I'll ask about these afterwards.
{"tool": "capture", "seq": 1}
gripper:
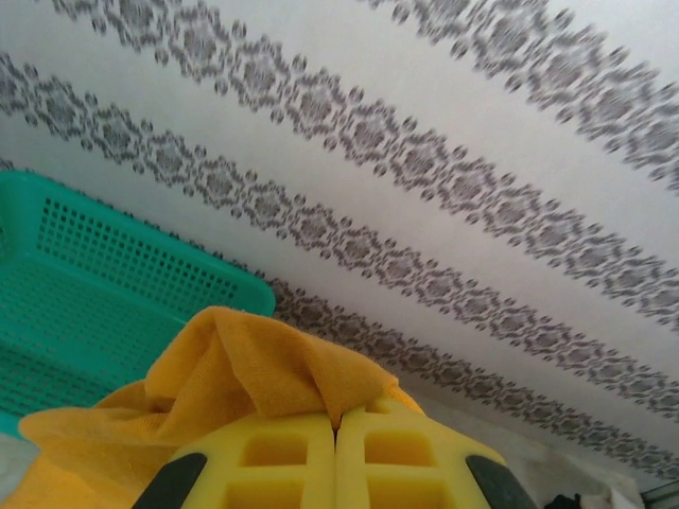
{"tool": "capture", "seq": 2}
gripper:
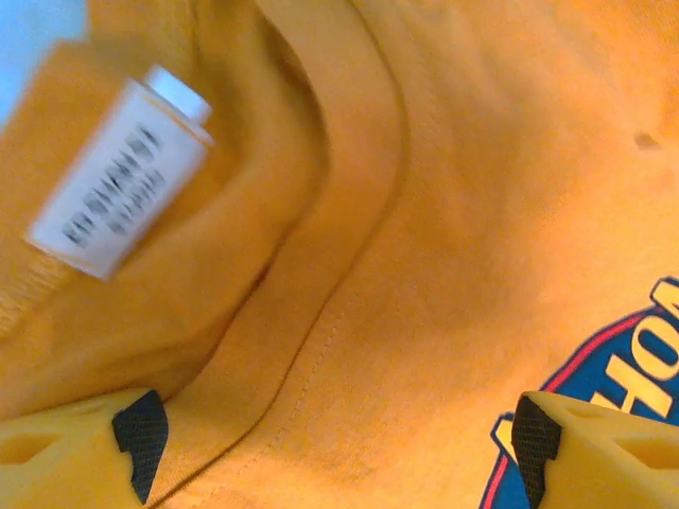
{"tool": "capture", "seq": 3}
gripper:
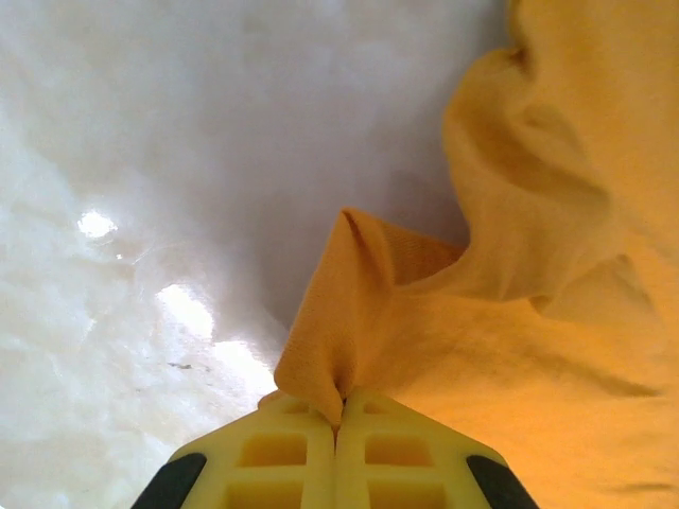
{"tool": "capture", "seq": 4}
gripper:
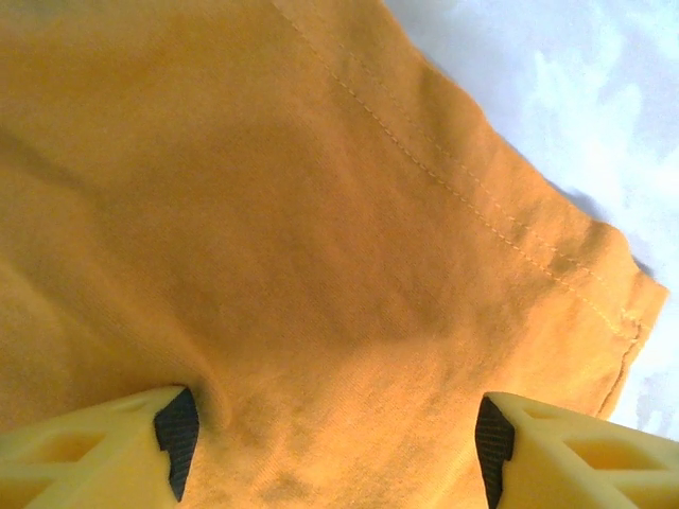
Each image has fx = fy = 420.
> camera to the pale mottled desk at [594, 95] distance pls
About 12.6 cm.
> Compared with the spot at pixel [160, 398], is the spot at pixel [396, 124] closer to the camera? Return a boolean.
False
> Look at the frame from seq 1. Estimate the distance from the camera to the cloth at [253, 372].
About 7.8 cm.
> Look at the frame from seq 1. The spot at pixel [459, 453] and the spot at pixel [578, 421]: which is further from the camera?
The spot at pixel [578, 421].
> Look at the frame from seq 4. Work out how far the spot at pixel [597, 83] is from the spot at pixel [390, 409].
About 11.6 cm.
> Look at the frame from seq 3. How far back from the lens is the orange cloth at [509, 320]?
About 12.5 cm.
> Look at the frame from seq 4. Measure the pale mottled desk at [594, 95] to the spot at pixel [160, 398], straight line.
About 14.5 cm.
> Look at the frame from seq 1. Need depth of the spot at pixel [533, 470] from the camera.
About 67.7 cm.
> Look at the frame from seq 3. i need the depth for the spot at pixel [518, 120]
About 10.9 cm.
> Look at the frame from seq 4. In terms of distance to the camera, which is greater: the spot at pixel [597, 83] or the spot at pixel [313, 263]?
The spot at pixel [597, 83].
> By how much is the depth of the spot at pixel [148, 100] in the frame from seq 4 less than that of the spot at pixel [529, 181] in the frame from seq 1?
34.0 cm.
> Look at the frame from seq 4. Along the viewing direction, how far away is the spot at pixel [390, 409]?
About 11.1 cm.
